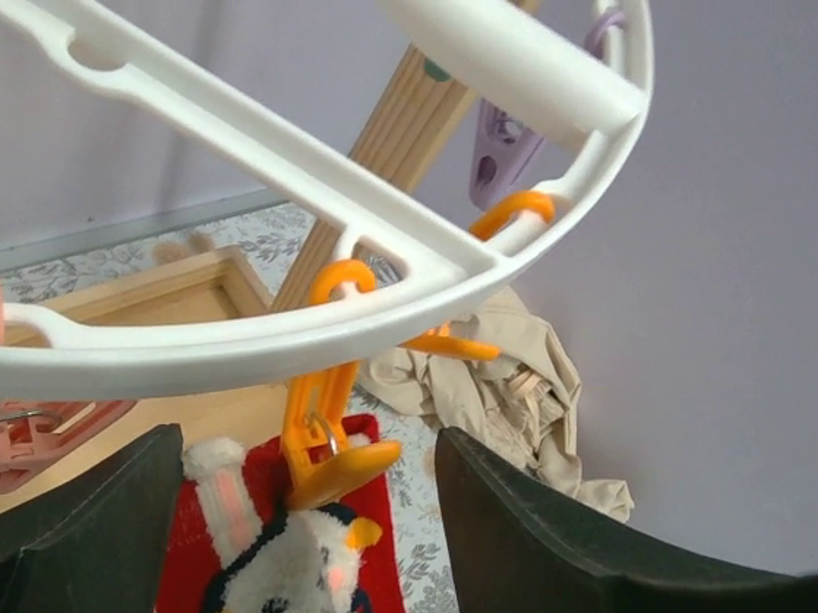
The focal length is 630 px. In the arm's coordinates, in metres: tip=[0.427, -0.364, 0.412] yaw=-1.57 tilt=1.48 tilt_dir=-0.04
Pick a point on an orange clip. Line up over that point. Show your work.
Orange clip: at (331, 474)
Spot straight below the gripper: (310, 437)
Error right in the picture ≈ 0.001 m
Error up in the picture ≈ -0.014 m
Picture right, in the arm's axes = (cos(yaw), sin(yaw)) = (cos(-1.57), sin(-1.57)) = (0.001, -1.000)
Picture up, in the arm's axes = (-sin(yaw), cos(yaw)) = (1.000, 0.001)
Move = error right × picture right + error up × picture up = 0.001 × (0.001, -1.000) + (-0.014) × (1.000, 0.001) = (-0.014, -0.001) m
Target = tip + move = (0.427, -0.364) + (-0.014, -0.001) = (0.413, -0.365) m
Length of the move = √((-0.014)² + (-0.001)²) = 0.014 m
Lined up already (within 0.02 m)? 0.014 < 0.02, so yes
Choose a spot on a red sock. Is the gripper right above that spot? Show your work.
Red sock: at (278, 599)
Spot straight below the gripper: (310, 437)
Error right in the picture ≈ -0.001 m
Error up in the picture ≈ -0.034 m
Picture right, in the arm's axes = (cos(yaw), sin(yaw)) = (cos(-1.57), sin(-1.57)) = (0.001, -1.000)
Picture up, in the arm's axes = (-sin(yaw), cos(yaw)) = (1.000, 0.001)
Move = error right × picture right + error up × picture up = -0.001 × (0.001, -1.000) + (-0.034) × (1.000, 0.001) = (-0.034, 0.001) m
Target = tip + move = (0.427, -0.364) + (-0.034, 0.001) = (0.393, -0.363) m
Length of the move = √((-0.034)² + 0.001²) = 0.034 m
Lined up (within 0.02 m)? 0.034 ≥ 0.02, so no
